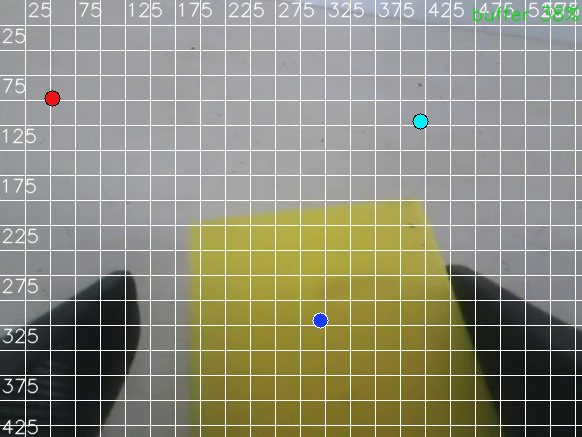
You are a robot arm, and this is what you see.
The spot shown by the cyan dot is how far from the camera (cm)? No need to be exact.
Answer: It's 21 centimetres away.
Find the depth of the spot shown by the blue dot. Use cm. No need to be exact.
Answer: Depth: 10 centimetres.
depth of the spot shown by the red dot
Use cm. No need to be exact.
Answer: Estimated at 21 centimetres.
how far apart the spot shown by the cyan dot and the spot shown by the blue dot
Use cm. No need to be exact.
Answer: I'd say 14 centimetres.
